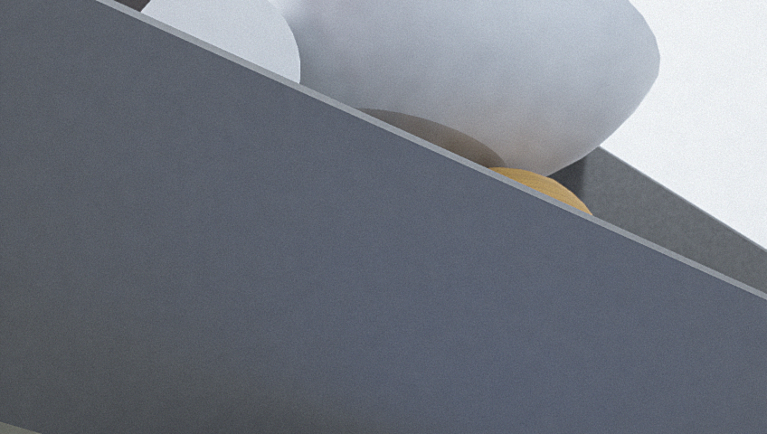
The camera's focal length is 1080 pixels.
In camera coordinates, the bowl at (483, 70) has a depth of 29.1 cm.
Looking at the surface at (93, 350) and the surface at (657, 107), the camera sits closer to the surface at (93, 350).
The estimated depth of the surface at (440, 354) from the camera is 20.7 cm.
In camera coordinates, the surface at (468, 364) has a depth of 20.9 cm.
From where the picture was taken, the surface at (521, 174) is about 30.6 cm away.
